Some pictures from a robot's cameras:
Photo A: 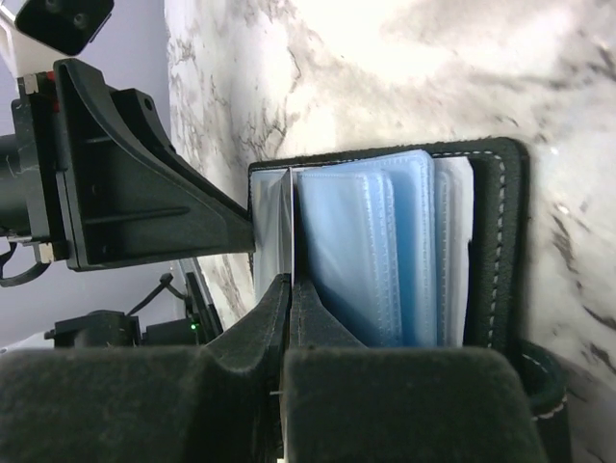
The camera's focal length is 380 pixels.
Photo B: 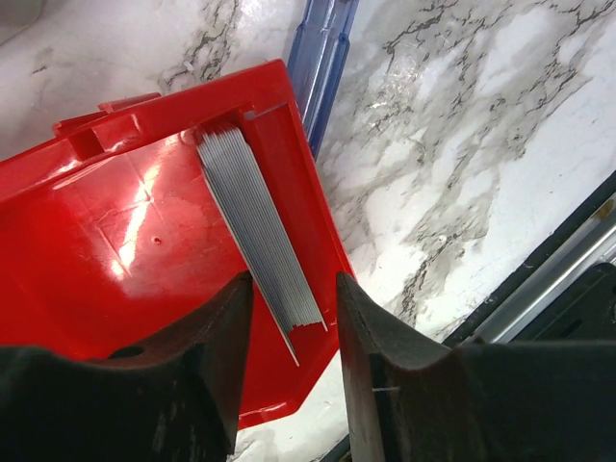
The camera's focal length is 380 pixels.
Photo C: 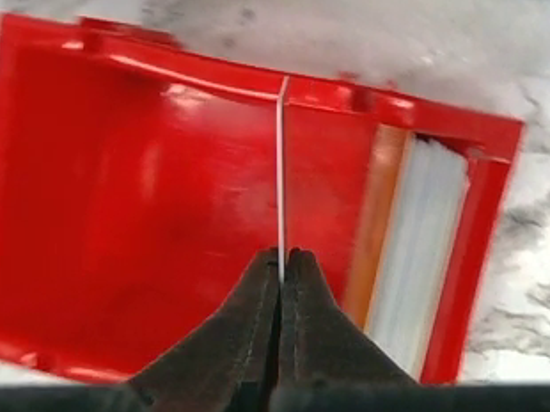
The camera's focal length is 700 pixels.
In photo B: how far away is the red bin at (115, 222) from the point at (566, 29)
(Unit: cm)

approx. 22.8 cm

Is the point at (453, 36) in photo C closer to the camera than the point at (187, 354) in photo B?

no

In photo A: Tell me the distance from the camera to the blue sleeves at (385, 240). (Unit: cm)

approx. 9.5 cm

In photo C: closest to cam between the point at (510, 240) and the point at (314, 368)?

the point at (314, 368)

